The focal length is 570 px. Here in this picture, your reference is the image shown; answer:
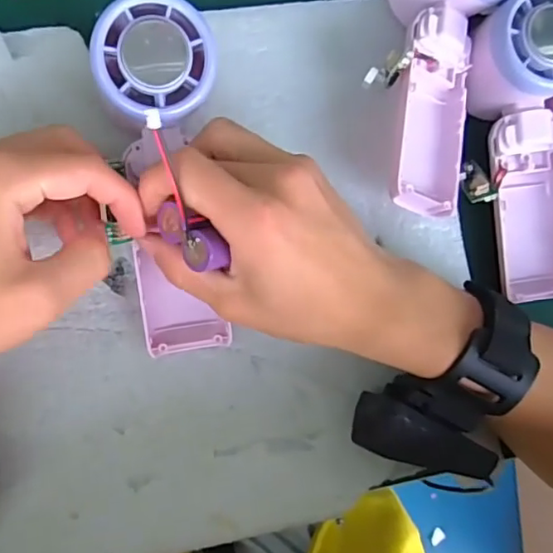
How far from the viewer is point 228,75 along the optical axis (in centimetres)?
31.6

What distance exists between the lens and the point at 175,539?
0.280 metres

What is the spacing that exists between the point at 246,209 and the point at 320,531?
34.8 centimetres

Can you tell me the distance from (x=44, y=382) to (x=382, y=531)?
0.322 meters

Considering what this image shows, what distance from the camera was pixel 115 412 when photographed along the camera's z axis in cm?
28.2

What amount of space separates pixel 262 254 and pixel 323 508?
0.151 m

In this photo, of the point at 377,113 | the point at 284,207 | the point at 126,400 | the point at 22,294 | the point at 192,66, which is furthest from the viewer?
the point at 377,113

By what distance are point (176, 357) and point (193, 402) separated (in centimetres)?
2.5

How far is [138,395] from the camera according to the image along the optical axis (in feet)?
0.939

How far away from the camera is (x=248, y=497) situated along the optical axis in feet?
0.956

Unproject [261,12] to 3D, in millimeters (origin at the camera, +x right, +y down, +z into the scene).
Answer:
(-11, -146, 321)

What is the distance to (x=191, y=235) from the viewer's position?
23.9cm

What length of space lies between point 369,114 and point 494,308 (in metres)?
0.125

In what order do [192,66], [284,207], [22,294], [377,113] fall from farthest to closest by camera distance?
1. [377,113]
2. [192,66]
3. [284,207]
4. [22,294]

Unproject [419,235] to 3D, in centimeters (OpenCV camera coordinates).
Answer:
(7.8, -2.2, 33.4)

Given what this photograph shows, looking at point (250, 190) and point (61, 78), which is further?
point (61, 78)

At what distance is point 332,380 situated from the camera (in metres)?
0.314

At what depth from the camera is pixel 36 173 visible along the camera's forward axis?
0.209 m

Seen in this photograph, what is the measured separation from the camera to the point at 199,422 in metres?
0.292

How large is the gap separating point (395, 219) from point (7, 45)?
228 mm

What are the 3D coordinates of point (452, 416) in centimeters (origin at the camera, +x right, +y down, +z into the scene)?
(8.5, 7.0, 29.2)

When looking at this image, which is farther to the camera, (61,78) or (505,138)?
(505,138)

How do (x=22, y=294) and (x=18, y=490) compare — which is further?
(x=18, y=490)
